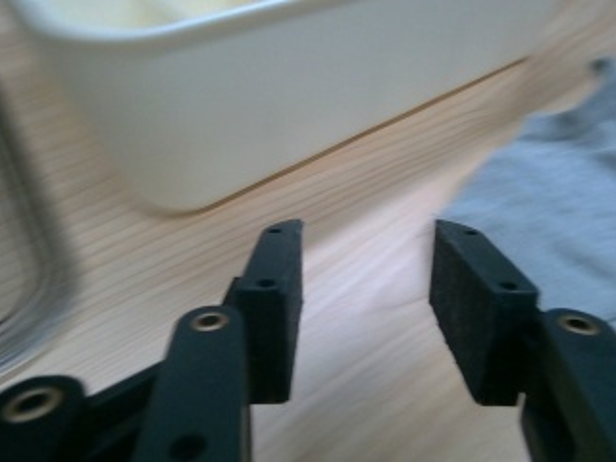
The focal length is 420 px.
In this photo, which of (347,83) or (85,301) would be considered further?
(347,83)

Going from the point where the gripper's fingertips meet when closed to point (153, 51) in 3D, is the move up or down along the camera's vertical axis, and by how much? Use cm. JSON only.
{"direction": "up", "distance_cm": 5.7}

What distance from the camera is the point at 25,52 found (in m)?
0.264

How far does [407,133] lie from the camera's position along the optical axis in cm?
21.4

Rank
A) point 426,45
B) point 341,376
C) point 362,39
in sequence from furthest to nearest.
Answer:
point 426,45
point 362,39
point 341,376

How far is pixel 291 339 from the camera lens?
81 millimetres

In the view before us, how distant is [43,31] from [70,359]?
9.6 cm

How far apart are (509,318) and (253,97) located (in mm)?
116

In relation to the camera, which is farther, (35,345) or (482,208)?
(482,208)

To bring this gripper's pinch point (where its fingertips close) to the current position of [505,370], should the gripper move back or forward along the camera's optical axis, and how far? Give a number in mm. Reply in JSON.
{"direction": "back", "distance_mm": 39}

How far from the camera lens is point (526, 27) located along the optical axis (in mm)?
241

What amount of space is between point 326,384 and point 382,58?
135 mm

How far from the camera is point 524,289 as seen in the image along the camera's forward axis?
2.75 inches

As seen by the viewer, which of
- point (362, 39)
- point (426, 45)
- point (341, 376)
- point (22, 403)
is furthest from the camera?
point (426, 45)

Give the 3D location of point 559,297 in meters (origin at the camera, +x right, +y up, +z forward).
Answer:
(0.091, -0.024, 0.145)

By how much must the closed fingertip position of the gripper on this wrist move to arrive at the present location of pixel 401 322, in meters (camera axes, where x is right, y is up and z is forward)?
(0.016, -0.025, 0.029)

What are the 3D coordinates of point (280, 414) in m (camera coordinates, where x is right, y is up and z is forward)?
(-0.008, -0.054, 0.121)

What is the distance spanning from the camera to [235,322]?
2.74 inches

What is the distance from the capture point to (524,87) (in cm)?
24.7

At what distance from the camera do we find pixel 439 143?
0.209 metres

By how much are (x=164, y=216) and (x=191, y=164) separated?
32 mm

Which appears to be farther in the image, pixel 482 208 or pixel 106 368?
pixel 482 208

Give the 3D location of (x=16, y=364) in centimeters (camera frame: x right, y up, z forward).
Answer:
(-9.0, -4.1, 13.1)

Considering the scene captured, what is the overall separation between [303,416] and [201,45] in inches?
4.47

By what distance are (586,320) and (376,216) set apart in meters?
0.111

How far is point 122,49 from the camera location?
0.116 metres

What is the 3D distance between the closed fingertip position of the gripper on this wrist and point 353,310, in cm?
3.9
